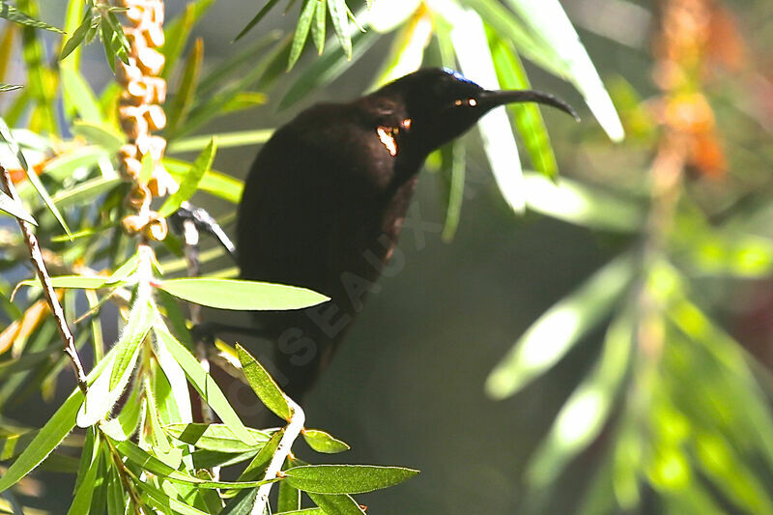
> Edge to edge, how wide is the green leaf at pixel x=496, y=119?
To fit around the green leaf at pixel x=496, y=119, the fingers should spread 7 millimeters.
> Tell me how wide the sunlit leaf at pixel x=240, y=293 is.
The width of the sunlit leaf at pixel x=240, y=293 is 7 millimeters.
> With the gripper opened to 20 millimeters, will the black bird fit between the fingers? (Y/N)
N
